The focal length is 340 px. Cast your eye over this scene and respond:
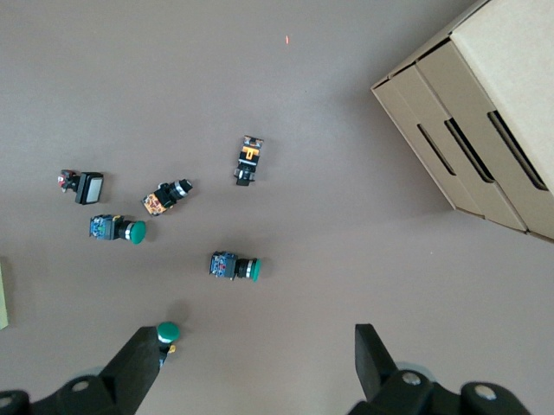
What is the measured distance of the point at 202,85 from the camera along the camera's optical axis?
515mm

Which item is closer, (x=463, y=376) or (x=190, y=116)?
(x=190, y=116)

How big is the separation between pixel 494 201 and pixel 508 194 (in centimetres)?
4.1

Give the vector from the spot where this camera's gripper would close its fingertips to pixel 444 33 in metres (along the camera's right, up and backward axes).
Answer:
(0.156, 0.214, -0.128)

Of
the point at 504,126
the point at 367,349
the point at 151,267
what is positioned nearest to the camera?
the point at 367,349

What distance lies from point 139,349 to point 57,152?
0.53 metres

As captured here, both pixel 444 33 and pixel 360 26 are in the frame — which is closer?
pixel 444 33

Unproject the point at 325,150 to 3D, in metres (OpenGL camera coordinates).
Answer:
(0.073, 0.094, -0.533)

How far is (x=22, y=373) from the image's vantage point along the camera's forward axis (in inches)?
23.81

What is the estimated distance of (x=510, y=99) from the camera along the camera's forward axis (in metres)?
0.28

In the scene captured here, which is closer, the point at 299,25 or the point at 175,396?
the point at 299,25

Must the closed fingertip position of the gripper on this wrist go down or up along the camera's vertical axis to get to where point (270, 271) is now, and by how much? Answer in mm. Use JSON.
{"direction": "down", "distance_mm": 47}

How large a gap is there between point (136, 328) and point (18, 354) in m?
0.22

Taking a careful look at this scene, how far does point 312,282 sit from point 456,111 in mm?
348

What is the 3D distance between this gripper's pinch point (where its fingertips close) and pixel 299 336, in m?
0.46

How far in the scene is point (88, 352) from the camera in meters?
0.60

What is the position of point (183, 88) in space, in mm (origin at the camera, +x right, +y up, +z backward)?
(-148, 186, -516)

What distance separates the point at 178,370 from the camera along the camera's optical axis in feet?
1.98

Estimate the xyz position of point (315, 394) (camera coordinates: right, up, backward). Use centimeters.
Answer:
(6.7, -34.2, -61.2)

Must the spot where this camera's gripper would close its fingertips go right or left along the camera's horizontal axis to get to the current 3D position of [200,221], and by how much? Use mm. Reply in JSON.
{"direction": "left", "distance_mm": 119}

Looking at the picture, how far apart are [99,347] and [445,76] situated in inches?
26.35

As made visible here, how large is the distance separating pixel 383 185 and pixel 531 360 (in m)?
0.43

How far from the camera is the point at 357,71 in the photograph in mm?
511

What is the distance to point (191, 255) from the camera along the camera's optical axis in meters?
0.56

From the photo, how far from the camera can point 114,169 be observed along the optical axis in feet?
1.76

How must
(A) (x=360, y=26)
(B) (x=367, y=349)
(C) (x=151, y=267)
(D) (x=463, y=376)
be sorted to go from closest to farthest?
(B) (x=367, y=349), (A) (x=360, y=26), (C) (x=151, y=267), (D) (x=463, y=376)

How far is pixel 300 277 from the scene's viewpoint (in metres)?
0.57
